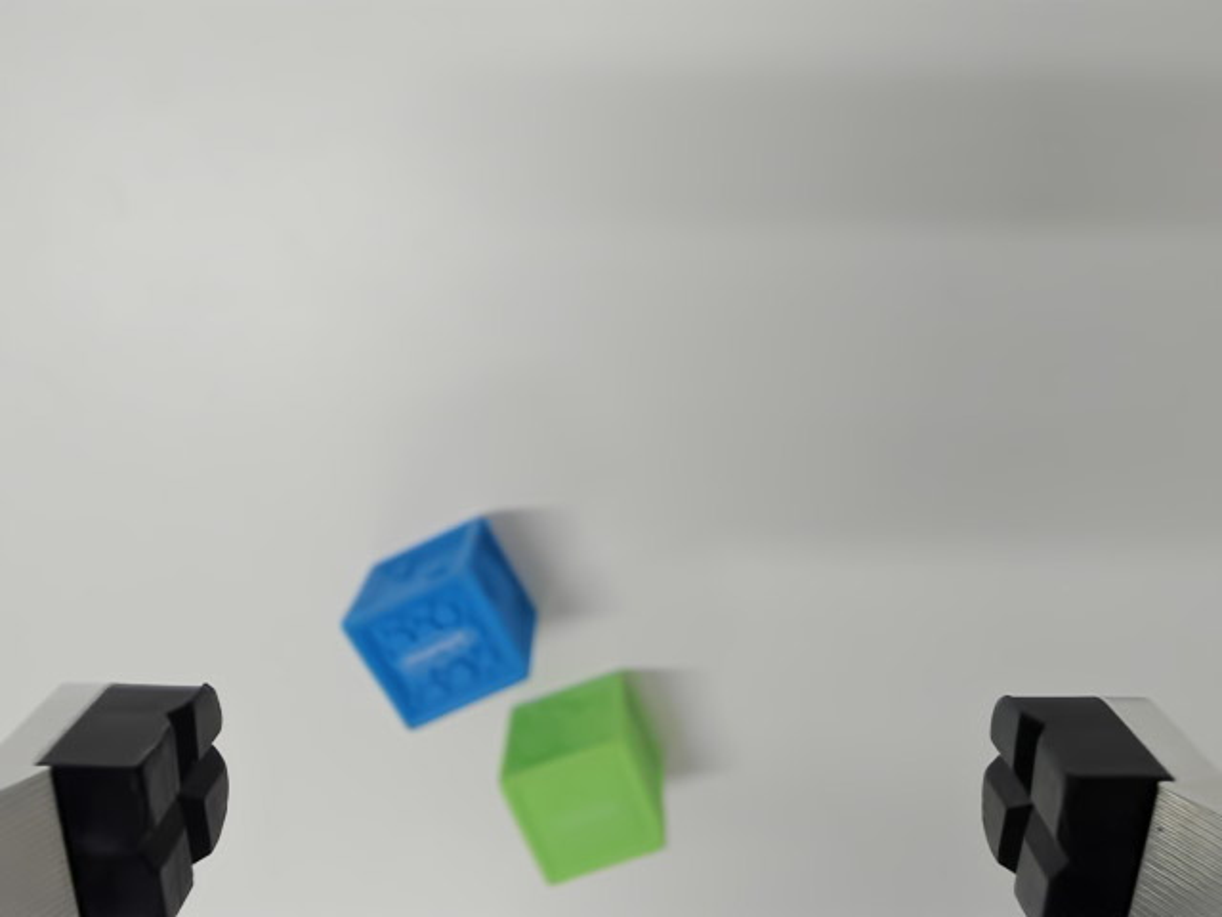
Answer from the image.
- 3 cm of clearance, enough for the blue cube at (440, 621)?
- nope
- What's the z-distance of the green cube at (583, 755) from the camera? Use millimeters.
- 388 mm
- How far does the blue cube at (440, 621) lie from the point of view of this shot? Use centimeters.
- 36.9 cm
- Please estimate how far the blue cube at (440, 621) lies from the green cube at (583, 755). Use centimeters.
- 8.0 cm
